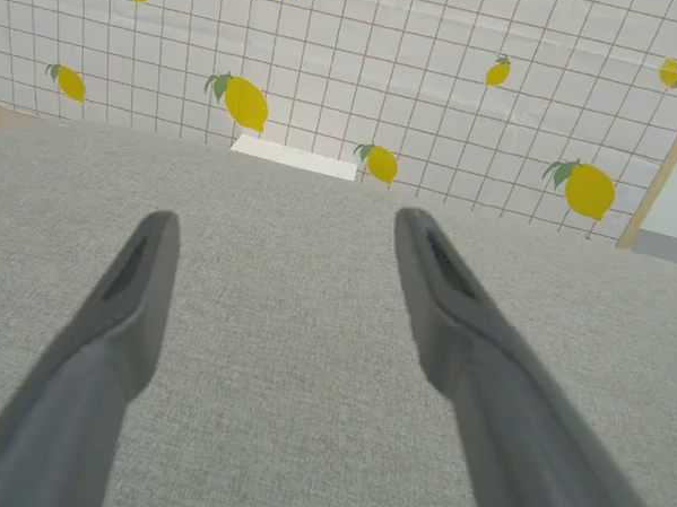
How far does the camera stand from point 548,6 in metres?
0.81

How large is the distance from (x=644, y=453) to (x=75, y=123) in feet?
1.48

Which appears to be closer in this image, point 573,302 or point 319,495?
point 319,495

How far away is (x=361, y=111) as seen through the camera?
36.31 inches

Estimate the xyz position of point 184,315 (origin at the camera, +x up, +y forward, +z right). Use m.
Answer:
(-0.031, 0.275, -0.077)

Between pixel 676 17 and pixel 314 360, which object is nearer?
pixel 314 360

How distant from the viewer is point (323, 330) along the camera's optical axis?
0.29m

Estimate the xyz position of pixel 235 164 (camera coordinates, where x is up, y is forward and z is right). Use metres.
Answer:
(0.072, 0.431, -0.082)

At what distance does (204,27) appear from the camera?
0.87m

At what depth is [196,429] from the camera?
228 mm

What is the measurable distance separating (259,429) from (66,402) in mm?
177

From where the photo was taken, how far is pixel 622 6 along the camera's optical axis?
0.80 meters

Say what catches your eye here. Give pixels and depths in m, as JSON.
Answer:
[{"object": "bare tabletop", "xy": [279, 481], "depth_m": 0.220}]

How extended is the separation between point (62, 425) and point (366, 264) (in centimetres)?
28.5

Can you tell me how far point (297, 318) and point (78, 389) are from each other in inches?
8.78

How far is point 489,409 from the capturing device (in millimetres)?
73

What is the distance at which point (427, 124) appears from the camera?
0.93 m

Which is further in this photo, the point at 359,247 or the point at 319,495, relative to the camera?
the point at 359,247
